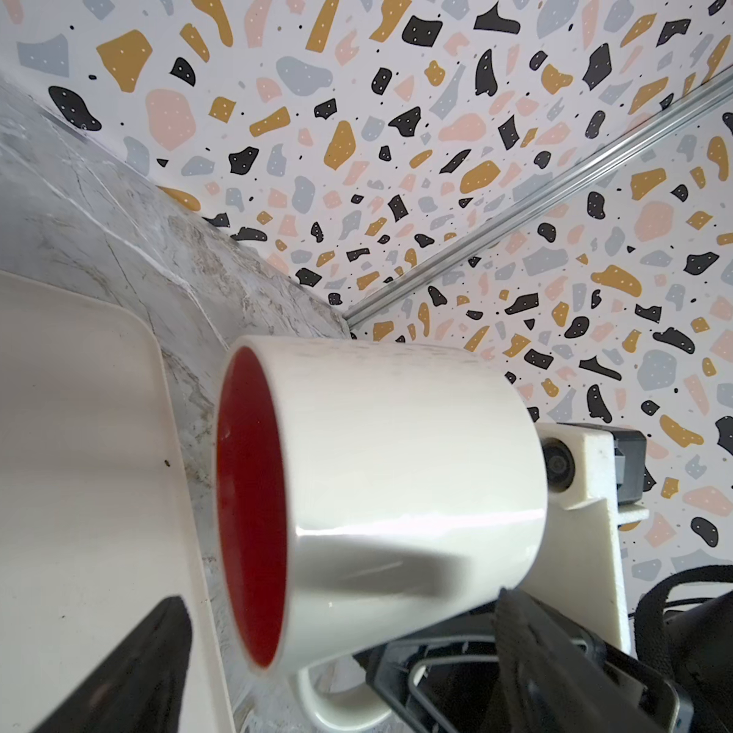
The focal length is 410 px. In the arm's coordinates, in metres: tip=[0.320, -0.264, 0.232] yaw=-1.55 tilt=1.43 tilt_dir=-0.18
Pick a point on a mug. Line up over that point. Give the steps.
Mug: pixel (383, 495)
Going straight down, the gripper lands at: (347, 614)
Offset right in the picture ≈ -0.016 m, ignoring height (the point only appears right of the landing spot because of the viewpoint)
Offset up in the picture ≈ 0.013 m
Picture right, in the arm's axes = (cos(yaw), sin(yaw)) = (cos(-1.55), sin(-1.55)) = (0.021, -1.000)
Picture up, in the arm's axes = (-sin(yaw), cos(yaw)) = (1.000, 0.021)
Move = offset right · picture right + offset up · picture up = -0.016 · (0.021, -1.000) + 0.013 · (1.000, 0.021) = (0.013, 0.016) m
Target = tip + move = (0.320, -0.264) + (0.013, 0.016) = (0.333, -0.248) m
Length of the move = √(0.013² + 0.016²) = 0.021 m
Lined up before the move (within 0.02 m)? 0.021 ≥ 0.02, so no
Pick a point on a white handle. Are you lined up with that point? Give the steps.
White handle: pixel (343, 711)
Going straight down, the gripper lands at: (347, 614)
Offset right in the picture ≈ 0.042 m
Offset up in the picture ≈ -0.006 m
Picture right, in the arm's axes = (cos(yaw), sin(yaw)) = (cos(-1.55), sin(-1.55)) = (0.021, -1.000)
Picture up, in the arm's axes = (-sin(yaw), cos(yaw)) = (1.000, 0.021)
Move = offset right · picture right + offset up · picture up = 0.042 · (0.021, -1.000) + (-0.006) · (1.000, 0.021) = (-0.005, -0.042) m
Target = tip + move = (0.320, -0.264) + (-0.005, -0.042) = (0.315, -0.306) m
Length of the move = √((-0.005)² + (-0.042)²) = 0.042 m
Lined up (within 0.02 m)? 0.042 ≥ 0.02, so no
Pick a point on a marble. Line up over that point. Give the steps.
Marble: pixel (1, 189)
Going straight down, the gripper lands at: (347, 614)
Offset right in the picture ≈ -0.150 m
Offset up in the picture ≈ 0.281 m
Picture right, in the arm's axes = (cos(yaw), sin(yaw)) = (cos(-1.55), sin(-1.55)) = (0.021, -1.000)
Picture up, in the arm's axes = (-sin(yaw), cos(yaw)) = (1.000, 0.021)
Move = offset right · picture right + offset up · picture up = -0.150 · (0.021, -1.000) + 0.281 · (1.000, 0.021) = (0.278, 0.156) m
Target = tip + move = (0.320, -0.264) + (0.278, 0.156) = (0.598, -0.108) m
Length of the move = √(0.278² + 0.156²) = 0.319 m
Lined up before the move (within 0.02 m)? 0.319 ≥ 0.02, so no
